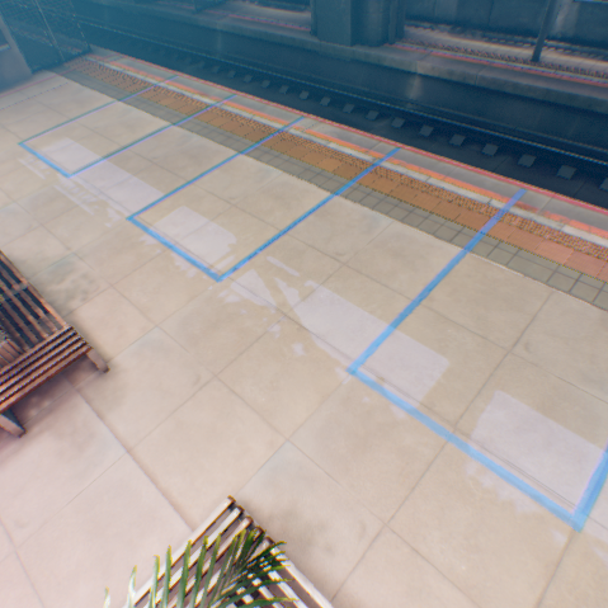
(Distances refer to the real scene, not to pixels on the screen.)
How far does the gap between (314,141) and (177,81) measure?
6.66 meters

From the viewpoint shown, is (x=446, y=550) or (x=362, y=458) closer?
(x=446, y=550)

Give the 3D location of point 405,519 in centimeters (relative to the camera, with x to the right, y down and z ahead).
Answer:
(113, 241, 443)

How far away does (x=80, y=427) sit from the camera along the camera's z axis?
5549 mm

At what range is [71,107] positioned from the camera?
13.2m

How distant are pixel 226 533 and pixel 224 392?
1836 millimetres

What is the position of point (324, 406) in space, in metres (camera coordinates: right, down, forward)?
(0.27, 1.40, 5.44)

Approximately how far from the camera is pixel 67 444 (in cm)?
538

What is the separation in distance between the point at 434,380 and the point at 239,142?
8059 millimetres

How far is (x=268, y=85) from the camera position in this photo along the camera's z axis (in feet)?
52.1

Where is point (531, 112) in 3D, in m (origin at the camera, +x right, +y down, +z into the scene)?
(6.34, -5.33, 11.65)

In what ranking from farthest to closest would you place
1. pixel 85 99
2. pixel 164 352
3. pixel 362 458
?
pixel 85 99
pixel 164 352
pixel 362 458

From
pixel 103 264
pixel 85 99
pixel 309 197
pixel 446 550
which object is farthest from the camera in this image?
pixel 85 99

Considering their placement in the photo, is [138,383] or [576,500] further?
[138,383]

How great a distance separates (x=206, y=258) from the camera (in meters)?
7.70

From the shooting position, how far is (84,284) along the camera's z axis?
7.50m

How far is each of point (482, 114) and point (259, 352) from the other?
10789 millimetres

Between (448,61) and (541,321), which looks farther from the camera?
(448,61)

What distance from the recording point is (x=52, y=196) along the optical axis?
969 centimetres

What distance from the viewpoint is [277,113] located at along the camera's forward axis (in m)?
11.6

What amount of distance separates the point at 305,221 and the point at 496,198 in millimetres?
3822

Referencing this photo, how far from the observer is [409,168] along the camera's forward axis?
362 inches

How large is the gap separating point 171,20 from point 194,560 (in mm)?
23452
